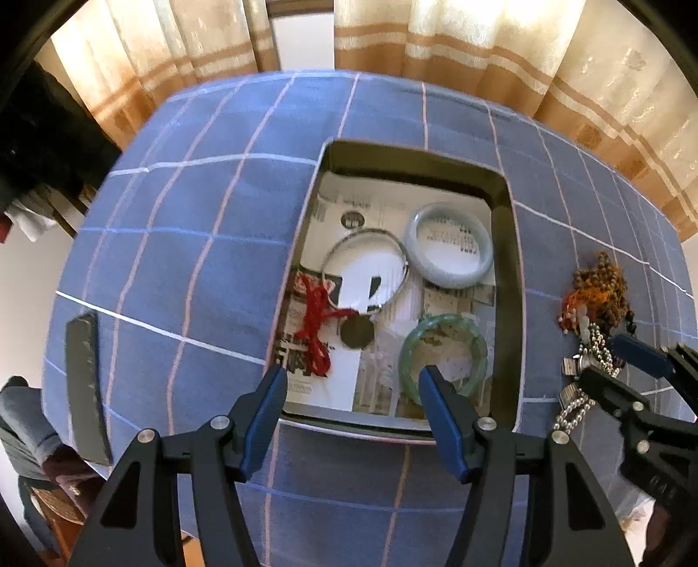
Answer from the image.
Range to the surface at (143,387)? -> 0.165 metres
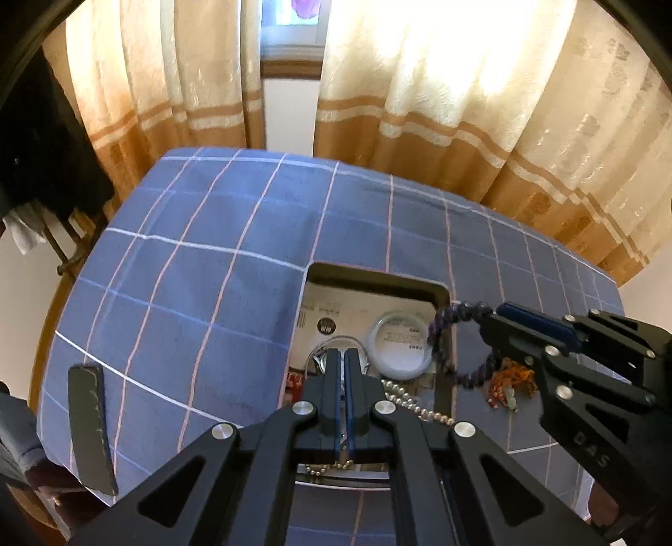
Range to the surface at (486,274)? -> 0.326 metres
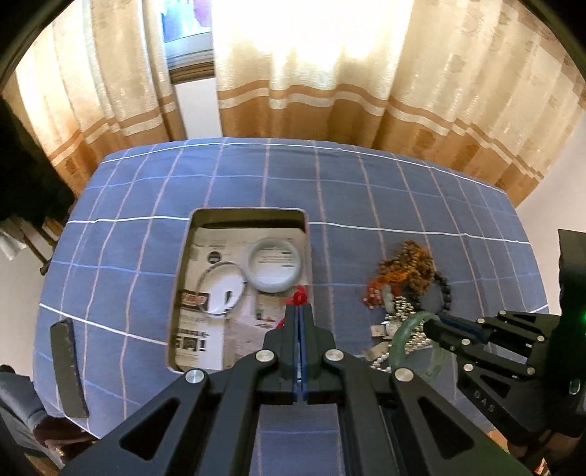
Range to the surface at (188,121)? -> 0.706 metres
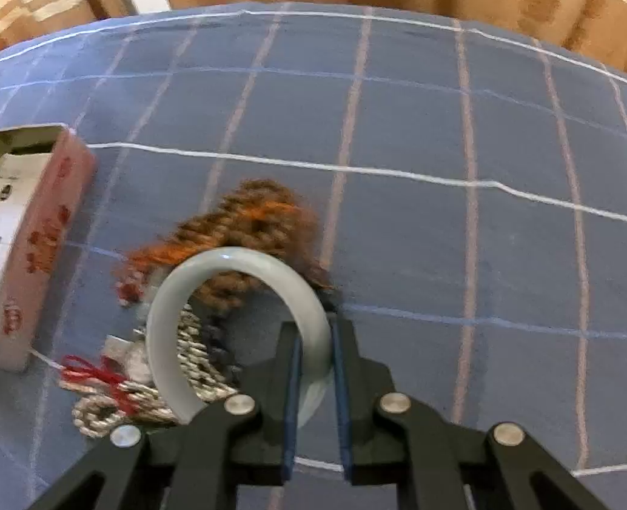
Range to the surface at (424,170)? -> 0.239 metres
